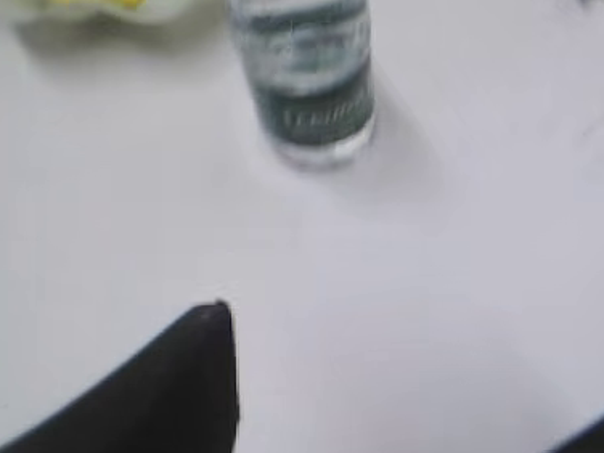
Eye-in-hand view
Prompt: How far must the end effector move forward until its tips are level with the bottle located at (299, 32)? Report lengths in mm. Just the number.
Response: 198

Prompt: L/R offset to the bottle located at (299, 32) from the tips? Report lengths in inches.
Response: left 2.0

